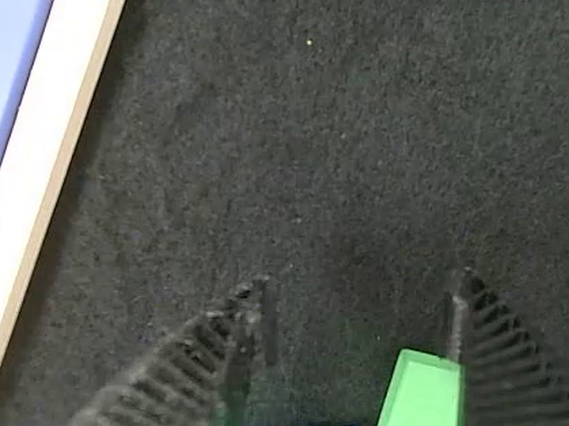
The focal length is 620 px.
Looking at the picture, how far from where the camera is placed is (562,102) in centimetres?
13.6

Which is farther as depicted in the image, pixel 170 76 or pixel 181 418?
pixel 170 76

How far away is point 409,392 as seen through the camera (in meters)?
0.14

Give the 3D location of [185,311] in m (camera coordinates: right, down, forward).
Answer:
(-0.023, 0.023, 0.146)

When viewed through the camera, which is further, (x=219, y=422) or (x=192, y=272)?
(x=192, y=272)

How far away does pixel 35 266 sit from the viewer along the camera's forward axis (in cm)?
14.5

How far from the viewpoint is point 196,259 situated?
0.471 ft

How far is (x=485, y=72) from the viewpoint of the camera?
13.5 centimetres

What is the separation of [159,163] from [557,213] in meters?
0.09

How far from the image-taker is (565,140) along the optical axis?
0.14 meters

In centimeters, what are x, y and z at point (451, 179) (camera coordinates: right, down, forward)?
(3.8, -0.8, 13.9)

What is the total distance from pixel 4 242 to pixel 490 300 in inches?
4.04

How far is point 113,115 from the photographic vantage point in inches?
5.47

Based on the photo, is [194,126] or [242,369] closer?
[242,369]

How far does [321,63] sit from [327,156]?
21 mm

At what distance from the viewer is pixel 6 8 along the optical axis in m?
0.13

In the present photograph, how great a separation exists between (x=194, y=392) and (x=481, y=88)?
0.292 feet

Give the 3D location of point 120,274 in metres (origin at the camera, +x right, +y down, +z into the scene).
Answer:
(-0.038, 0.014, 0.145)

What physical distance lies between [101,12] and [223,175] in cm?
4.2

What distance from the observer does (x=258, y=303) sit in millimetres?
119
